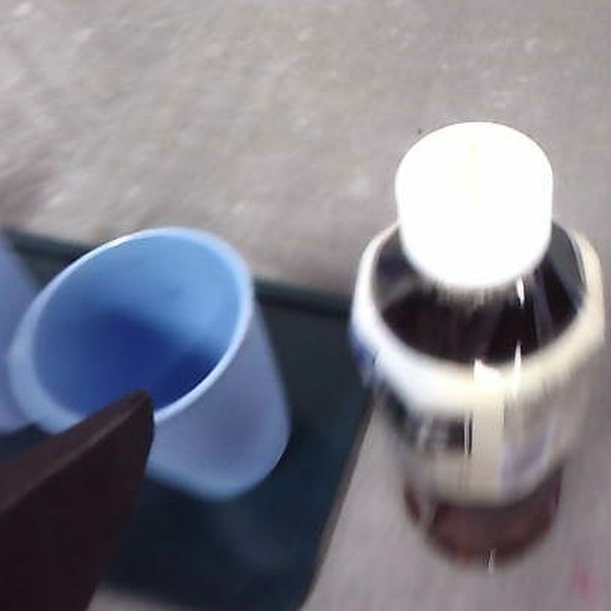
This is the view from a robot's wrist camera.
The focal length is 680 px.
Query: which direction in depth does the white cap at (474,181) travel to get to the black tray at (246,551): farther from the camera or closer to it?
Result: farther
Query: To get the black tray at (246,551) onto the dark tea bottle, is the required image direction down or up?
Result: up
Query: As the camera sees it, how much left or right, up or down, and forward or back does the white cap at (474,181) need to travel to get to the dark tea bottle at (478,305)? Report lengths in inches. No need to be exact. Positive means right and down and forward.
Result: (0, 1, 0)
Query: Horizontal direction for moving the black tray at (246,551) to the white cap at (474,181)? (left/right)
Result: right
